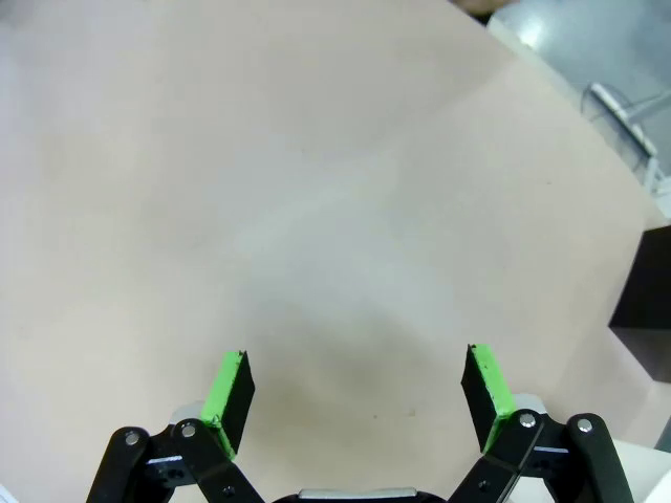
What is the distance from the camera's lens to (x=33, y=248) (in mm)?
224

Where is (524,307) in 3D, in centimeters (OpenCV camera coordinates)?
(14.3, 3.8, 27.1)

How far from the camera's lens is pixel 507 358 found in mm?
265

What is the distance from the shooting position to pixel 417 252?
0.866 ft

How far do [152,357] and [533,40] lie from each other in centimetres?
199.9

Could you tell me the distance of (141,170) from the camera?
0.243 metres

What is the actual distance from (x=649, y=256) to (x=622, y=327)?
7.7cm

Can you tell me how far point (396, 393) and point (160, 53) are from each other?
319mm

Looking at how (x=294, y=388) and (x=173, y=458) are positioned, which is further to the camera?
(x=294, y=388)

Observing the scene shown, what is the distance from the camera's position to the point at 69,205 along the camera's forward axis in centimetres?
23.3

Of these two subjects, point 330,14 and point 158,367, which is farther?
point 330,14

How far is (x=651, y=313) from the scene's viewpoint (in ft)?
0.787

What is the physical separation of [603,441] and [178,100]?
1.016 feet

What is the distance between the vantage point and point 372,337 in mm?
253

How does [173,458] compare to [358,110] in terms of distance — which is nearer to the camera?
[173,458]

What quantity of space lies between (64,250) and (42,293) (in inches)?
1.51

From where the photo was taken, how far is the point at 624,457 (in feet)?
0.886

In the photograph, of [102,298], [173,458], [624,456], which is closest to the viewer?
[173,458]

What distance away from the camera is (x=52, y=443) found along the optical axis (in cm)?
20.9

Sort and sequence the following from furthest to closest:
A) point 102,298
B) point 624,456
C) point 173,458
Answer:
point 624,456 > point 102,298 > point 173,458

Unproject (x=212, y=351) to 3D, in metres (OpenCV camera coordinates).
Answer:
(-0.085, 0.061, 0.237)

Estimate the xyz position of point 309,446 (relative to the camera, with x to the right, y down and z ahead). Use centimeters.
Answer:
(-2.1, 12.8, 23.8)

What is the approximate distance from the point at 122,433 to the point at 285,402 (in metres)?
0.165
